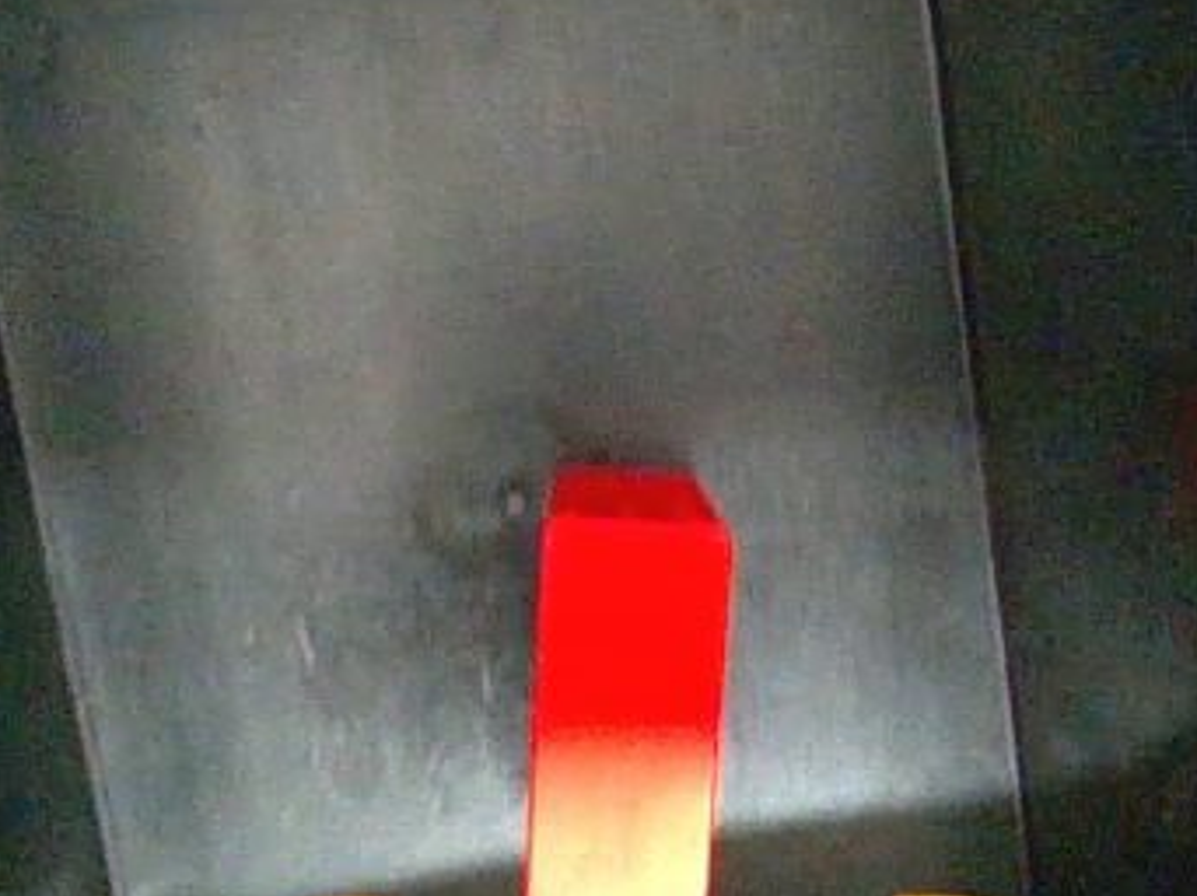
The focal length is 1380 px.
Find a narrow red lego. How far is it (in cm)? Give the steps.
Pixel: (631, 617)
Edge pixels: (535, 733), (720, 743)
Apparent span = √((720 − 535)² + (743 − 733)²) = 185 px
Physical span ≈ 1.5 cm
Distance from the camera = focal length × physical span ÷ apparent span = 1380 × 1.5 ÷ 185 = 11.2 cm
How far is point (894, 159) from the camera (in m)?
0.14
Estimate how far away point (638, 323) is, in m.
0.14
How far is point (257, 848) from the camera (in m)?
0.14
